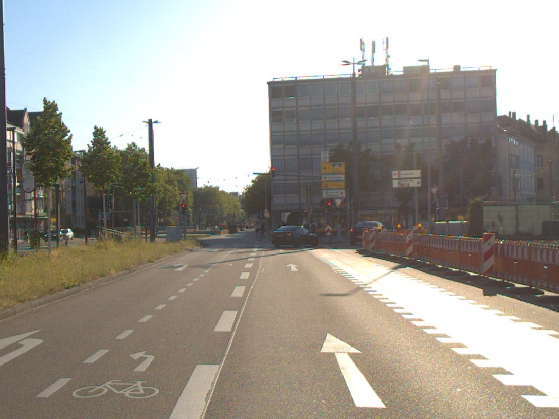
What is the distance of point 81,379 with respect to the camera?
8201 millimetres

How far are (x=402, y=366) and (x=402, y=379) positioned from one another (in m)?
0.71

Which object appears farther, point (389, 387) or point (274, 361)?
point (274, 361)

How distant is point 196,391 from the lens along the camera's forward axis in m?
7.64

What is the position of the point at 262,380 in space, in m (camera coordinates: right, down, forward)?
(-0.17, 1.64, 8.35)

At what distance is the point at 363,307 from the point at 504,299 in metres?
3.56

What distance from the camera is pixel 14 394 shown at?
743 cm

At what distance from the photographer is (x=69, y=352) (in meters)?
9.96

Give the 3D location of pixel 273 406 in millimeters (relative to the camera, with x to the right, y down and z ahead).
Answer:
(-50, 1595, 7044)

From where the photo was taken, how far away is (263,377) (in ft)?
27.7

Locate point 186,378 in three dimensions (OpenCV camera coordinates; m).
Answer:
(-0.94, 1.62, 8.28)

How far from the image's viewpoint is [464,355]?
10026 millimetres

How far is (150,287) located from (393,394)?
529 inches

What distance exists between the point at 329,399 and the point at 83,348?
4.08 meters

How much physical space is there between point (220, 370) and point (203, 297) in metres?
8.89

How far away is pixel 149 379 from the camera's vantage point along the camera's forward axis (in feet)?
27.2

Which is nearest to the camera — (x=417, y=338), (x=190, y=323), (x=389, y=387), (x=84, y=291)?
(x=389, y=387)

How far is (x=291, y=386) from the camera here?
796cm

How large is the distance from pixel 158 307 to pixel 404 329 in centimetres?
508

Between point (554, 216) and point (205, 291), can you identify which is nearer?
point (205, 291)

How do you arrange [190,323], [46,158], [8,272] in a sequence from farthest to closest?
[46,158] > [8,272] > [190,323]

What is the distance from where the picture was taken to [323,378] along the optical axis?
334 inches

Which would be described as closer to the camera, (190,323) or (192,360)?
(192,360)
